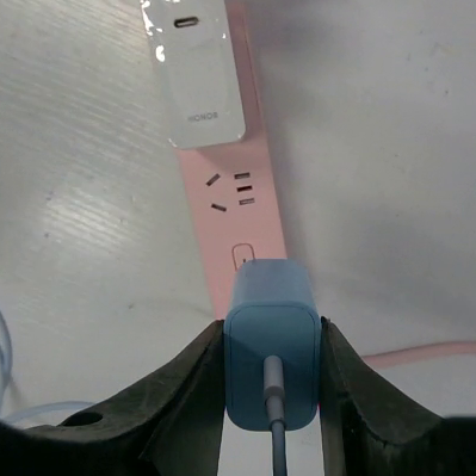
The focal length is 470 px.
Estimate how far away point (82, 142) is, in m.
0.25
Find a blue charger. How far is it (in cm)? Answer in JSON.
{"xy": [273, 319], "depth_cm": 12.6}
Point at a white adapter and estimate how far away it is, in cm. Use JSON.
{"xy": [186, 20], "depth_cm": 16.1}
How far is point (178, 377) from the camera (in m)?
0.09
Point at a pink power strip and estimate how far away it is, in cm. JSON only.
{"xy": [228, 178], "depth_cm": 23.0}
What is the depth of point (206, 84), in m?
0.17
